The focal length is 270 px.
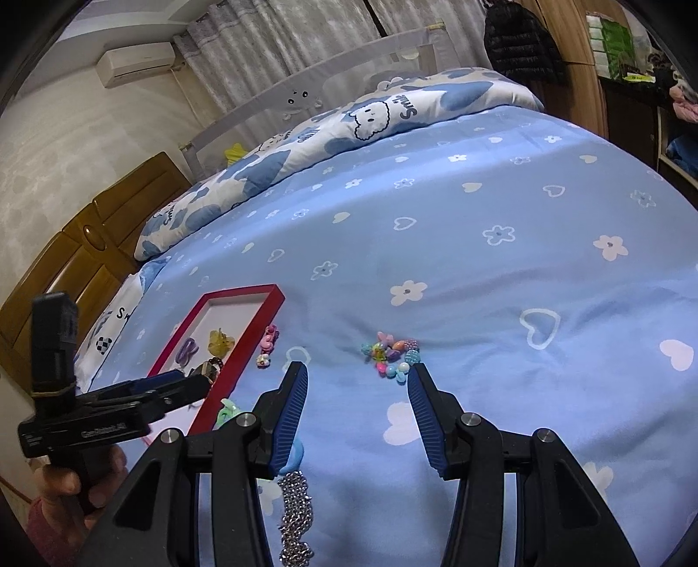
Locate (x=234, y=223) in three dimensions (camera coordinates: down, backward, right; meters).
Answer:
(-0.257, -0.818, -0.405)

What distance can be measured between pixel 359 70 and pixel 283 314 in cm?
147.1

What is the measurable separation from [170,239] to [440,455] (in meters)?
1.430

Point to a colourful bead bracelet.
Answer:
(393, 353)

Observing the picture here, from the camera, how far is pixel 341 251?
1.329ft

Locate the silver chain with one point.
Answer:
(297, 515)

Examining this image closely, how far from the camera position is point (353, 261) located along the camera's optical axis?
14.72 inches

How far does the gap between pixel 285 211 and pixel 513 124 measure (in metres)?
0.675

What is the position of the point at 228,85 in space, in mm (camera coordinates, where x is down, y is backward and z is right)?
(-1841, -1573, -1084)

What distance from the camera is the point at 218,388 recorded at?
27.4 cm

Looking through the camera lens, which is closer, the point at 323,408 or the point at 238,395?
the point at 323,408

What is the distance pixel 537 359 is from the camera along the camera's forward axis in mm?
169

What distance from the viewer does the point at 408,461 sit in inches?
6.33

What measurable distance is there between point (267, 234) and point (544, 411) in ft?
1.984

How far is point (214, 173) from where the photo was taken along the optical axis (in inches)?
63.06

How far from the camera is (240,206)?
951 mm

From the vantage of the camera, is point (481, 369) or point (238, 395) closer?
point (481, 369)

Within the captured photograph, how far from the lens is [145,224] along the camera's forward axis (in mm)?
1210

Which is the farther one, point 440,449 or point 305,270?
point 305,270
